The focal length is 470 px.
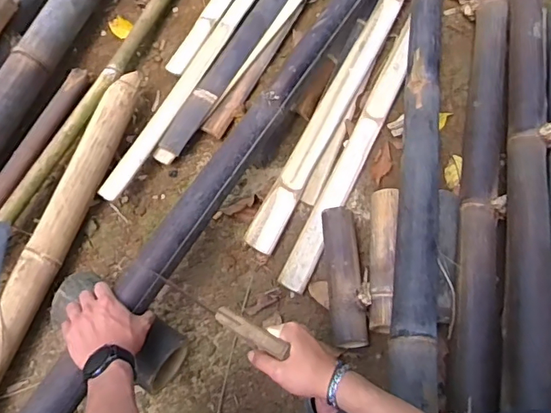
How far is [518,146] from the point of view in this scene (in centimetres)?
81.7

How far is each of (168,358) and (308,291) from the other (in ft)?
0.852

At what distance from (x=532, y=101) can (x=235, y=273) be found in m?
0.617

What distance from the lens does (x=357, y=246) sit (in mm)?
849

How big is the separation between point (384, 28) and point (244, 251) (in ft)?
1.990

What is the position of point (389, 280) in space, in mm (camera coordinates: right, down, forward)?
(187, 122, 771)

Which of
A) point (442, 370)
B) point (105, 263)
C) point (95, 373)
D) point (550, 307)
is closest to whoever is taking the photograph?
point (95, 373)

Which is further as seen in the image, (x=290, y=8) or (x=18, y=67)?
(x=290, y=8)

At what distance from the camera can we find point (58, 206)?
82.4 cm

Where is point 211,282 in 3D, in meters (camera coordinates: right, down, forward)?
(-0.113, 0.135, 0.830)

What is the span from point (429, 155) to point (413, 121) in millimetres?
83

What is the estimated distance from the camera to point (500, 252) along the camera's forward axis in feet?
2.624

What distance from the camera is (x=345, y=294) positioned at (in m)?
0.778

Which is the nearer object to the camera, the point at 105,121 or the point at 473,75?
the point at 105,121

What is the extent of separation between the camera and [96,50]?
1051 mm

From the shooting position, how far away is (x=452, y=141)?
0.952 meters

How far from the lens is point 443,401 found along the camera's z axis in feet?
2.400

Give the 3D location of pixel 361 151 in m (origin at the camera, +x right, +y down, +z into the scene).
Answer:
(0.172, -0.111, 0.944)

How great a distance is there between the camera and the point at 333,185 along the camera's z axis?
91.3 centimetres

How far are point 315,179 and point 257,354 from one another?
0.420m

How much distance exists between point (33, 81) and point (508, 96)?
92.0 centimetres

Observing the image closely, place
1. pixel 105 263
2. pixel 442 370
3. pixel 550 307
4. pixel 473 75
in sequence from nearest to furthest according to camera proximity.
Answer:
pixel 550 307
pixel 442 370
pixel 105 263
pixel 473 75

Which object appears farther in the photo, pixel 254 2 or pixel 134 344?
pixel 254 2
